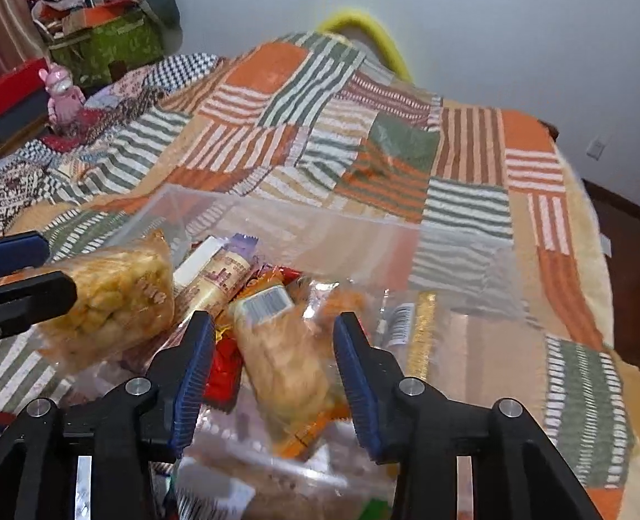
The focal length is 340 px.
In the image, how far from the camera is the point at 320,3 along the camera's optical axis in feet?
3.724

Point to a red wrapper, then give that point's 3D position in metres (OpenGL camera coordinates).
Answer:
(224, 371), at (-0.055, -0.066, -0.189)

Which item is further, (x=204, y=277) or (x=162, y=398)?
(x=204, y=277)

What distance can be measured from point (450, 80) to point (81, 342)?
1.544 m

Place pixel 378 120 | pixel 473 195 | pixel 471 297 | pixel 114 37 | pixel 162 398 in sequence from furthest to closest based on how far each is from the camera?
pixel 114 37 > pixel 378 120 > pixel 473 195 > pixel 471 297 > pixel 162 398

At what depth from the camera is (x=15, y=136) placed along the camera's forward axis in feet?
2.211

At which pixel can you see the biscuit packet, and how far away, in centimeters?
(282, 360), 15.8 centimeters

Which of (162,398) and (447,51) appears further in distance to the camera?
(447,51)

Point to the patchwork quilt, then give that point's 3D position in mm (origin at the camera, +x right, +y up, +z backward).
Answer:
[337, 133], at (29, 183, -477)

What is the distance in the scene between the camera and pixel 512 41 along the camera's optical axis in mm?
1022

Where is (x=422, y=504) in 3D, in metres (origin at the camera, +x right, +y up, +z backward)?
(0.020, -0.043, -0.048)

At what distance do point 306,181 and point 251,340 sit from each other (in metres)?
0.286

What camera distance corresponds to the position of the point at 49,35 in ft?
3.145

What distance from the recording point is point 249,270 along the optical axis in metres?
0.215

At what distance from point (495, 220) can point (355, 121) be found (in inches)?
9.86

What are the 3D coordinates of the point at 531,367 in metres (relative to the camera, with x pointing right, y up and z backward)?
(0.155, -0.078, -0.204)

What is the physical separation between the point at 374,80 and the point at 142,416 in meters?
0.738

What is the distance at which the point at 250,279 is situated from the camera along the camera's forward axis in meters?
0.212

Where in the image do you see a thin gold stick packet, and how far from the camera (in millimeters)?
(421, 332), 195 millimeters

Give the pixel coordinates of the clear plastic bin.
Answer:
[298, 227]

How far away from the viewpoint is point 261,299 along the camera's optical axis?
17.9 centimetres

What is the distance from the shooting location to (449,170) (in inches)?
19.09
